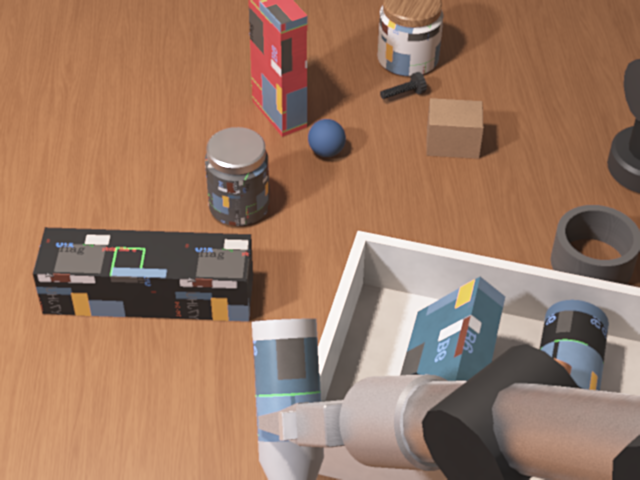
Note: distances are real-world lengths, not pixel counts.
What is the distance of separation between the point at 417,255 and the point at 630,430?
68.9 cm

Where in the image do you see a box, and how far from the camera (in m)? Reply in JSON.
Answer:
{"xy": [454, 128], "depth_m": 1.459}

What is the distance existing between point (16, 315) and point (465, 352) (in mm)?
497

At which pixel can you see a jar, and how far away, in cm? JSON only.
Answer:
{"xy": [410, 35], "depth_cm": 154.4}

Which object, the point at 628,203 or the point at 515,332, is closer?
the point at 515,332

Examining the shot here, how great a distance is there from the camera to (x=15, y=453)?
1.196 meters

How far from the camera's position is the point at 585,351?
120.5cm

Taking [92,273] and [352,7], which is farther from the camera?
[352,7]

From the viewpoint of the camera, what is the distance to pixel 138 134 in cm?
151.7

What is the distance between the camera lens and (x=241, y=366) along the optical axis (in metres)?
1.272

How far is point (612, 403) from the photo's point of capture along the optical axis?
0.643 metres

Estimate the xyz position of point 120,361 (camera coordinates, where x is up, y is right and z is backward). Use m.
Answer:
(-0.129, -0.211, -1.275)

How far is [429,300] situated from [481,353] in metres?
0.166

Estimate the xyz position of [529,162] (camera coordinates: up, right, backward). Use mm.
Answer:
(96, 259, -1490)

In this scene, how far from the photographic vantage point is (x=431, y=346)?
121.7cm

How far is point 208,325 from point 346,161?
303mm

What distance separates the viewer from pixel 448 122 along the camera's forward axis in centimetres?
146.0

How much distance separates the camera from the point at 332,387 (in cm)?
125.1
